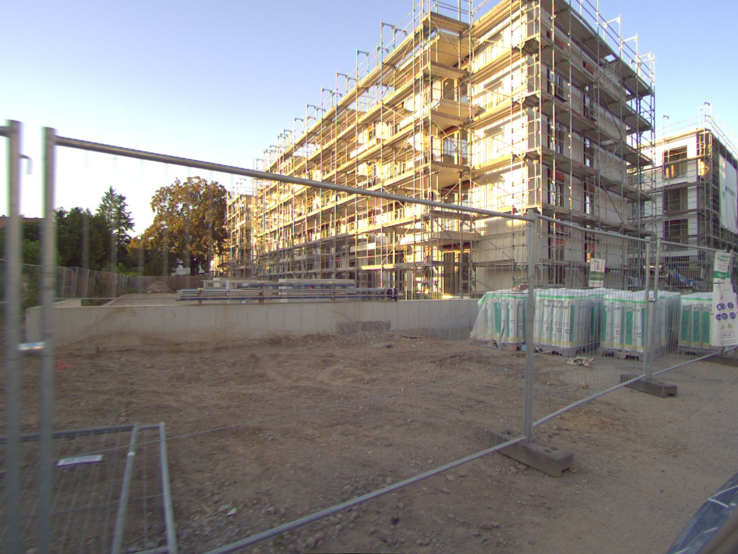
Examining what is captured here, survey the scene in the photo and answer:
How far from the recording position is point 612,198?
24833mm

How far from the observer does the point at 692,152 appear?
3775 centimetres

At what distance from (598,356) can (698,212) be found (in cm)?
3695

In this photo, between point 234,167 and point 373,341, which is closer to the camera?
point 234,167

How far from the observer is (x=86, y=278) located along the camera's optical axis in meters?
34.6

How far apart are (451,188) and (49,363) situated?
19.0m

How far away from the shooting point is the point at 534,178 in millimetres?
18704

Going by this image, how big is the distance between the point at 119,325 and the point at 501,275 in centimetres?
1544

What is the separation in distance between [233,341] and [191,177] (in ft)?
216

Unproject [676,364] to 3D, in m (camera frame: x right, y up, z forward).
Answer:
(5.15, -1.41, 7.84)

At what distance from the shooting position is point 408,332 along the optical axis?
37.5 ft

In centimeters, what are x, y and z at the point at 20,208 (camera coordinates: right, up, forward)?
(-124, 23, 159)

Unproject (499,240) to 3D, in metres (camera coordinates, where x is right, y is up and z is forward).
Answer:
(5.64, 1.52, 20.05)

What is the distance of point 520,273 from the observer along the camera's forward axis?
747 inches

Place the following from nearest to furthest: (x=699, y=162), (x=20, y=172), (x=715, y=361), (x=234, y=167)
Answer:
(x=20, y=172), (x=234, y=167), (x=715, y=361), (x=699, y=162)

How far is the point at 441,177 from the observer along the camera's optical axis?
2181 cm

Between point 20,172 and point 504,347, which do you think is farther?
point 504,347

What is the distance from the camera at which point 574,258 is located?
18.4m

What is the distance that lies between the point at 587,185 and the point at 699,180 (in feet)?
68.7

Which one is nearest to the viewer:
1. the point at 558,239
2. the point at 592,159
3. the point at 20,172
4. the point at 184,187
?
the point at 20,172

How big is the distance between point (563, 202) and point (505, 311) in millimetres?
13211

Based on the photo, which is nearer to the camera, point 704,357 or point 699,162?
point 704,357

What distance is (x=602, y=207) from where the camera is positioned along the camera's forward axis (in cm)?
2382
